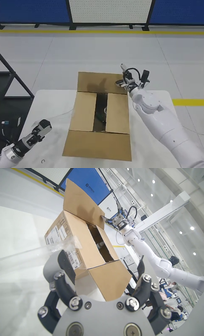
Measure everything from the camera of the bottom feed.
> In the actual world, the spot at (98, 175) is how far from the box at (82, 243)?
2.68 m
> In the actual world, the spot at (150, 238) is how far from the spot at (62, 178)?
6.85 m
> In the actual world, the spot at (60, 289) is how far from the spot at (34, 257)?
0.29 m
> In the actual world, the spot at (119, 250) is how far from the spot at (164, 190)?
5.13 m
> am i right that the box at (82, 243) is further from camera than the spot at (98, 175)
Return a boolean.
False
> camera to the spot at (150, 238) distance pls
6.37 m
